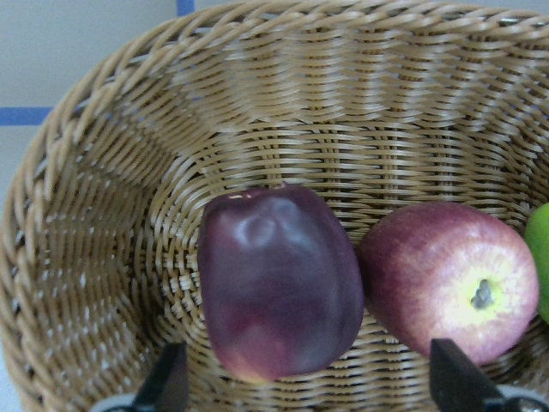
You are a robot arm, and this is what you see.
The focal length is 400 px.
Relative to the gripper, the apple at 449,272 is on the right.
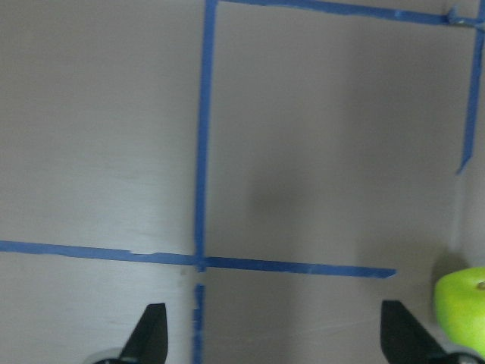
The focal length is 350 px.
Relative to the gripper, the apple at 460,290 is on the right.
